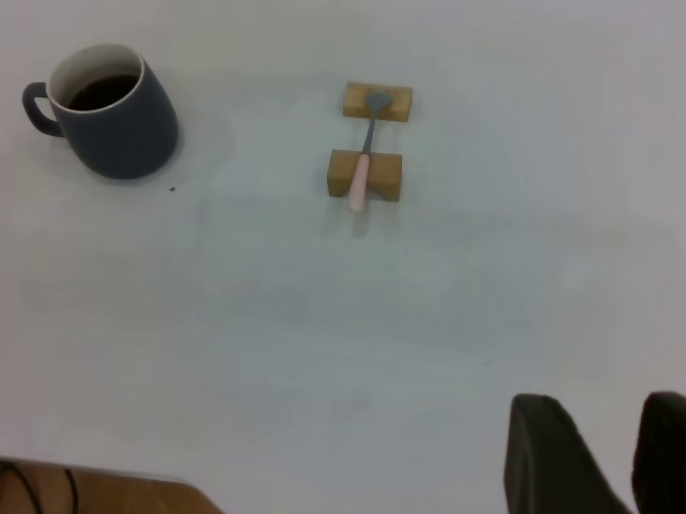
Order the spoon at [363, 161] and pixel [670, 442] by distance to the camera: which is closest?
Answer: pixel [670, 442]
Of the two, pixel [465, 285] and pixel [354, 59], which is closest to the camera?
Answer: pixel [465, 285]
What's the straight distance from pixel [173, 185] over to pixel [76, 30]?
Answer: 24.0 cm
